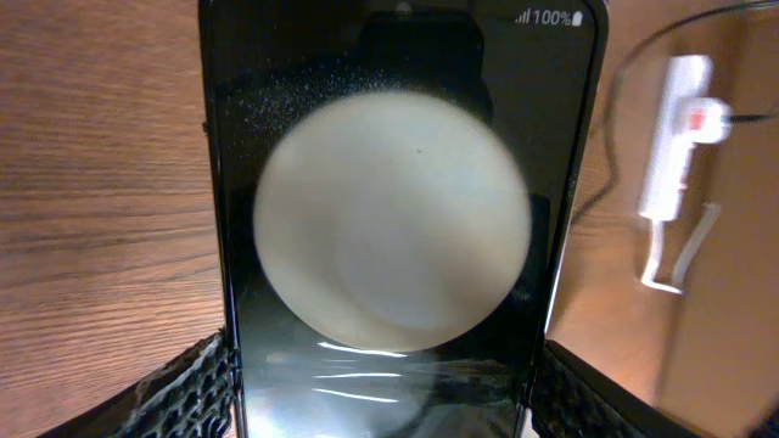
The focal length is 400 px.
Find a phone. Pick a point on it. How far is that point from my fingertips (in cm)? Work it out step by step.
Where the fingertips would meet: pixel (386, 359), depth ≈ 9.5 cm
Phone: pixel (390, 219), depth ≈ 8.0 cm
Forward = object depth - fingertip depth = 8.0 - 9.5 = -1.5 cm
Right of the fingertips ≈ 0.1 cm
Down from the fingertips ≈ -3.4 cm
Distance = sqrt(forward^2 + right^2 + down^2) = sqrt((-1.5)^2 + 0.1^2 + (-3.4)^2) = 3.7 cm
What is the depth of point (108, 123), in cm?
13.4
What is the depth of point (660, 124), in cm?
50.4
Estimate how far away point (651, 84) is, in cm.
47.3
